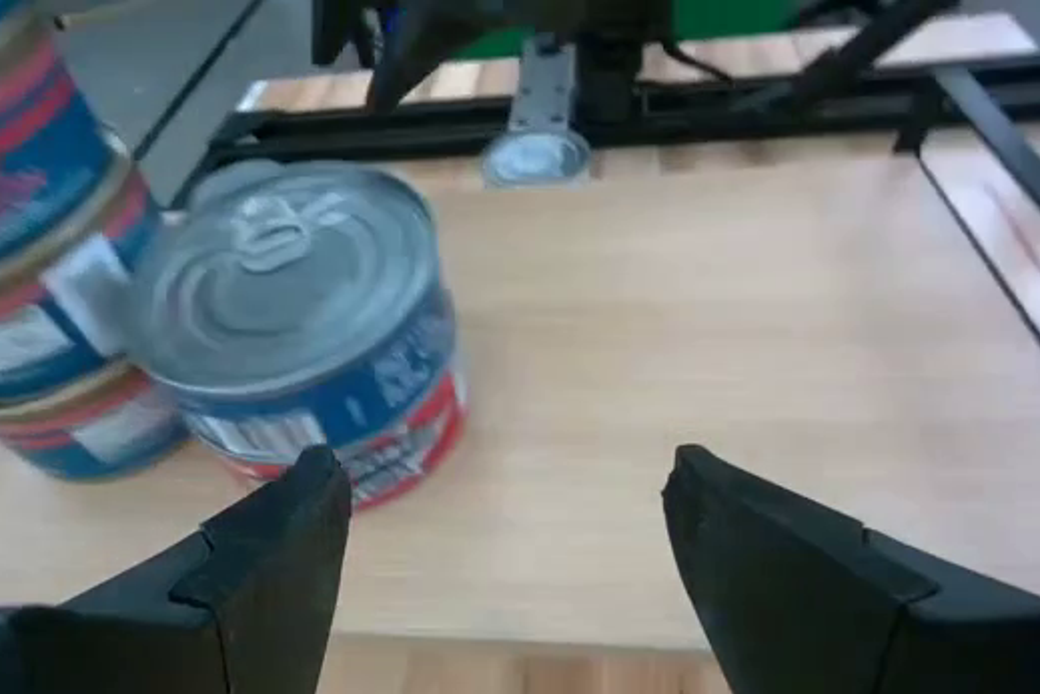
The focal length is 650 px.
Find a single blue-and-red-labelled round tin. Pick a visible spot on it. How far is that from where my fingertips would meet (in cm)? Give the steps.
Where the fingertips would meet: pixel (504, 480), depth ≈ 11.0 cm
Single blue-and-red-labelled round tin: pixel (301, 327), depth ≈ 15.1 cm
Ahead = object depth − fingertip depth = 15.1 − 11.0 = 4.1 cm
Right of the fingertips ≈ -4.3 cm
Down from the fingertips ≈ -2.8 cm
Total distance = √(ahead² + right² + down²) = √(4.1² + (-4.3)² + (-2.8)²) = 6.6 cm
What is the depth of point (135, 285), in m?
0.17
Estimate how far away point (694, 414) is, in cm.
18.9
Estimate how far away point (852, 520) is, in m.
0.08
